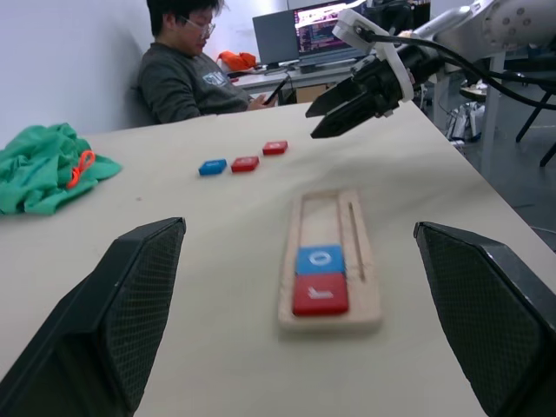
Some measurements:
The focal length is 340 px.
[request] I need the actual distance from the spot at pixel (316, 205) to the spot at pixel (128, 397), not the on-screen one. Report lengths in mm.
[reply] 248 mm
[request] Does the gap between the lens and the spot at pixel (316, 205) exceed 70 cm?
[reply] no
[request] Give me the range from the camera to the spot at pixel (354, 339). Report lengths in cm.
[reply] 17.9 cm
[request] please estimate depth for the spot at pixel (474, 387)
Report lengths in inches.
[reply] 2.9 in
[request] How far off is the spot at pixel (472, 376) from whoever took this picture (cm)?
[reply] 7.4 cm
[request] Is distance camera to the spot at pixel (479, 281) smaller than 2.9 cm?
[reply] no
